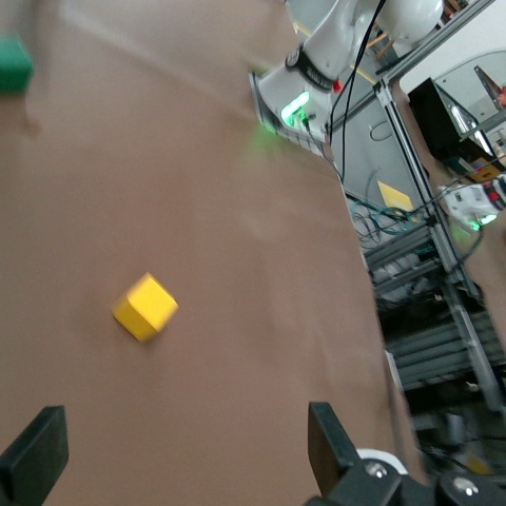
The distance separating the yellow cube from the fingertips is 335 mm.
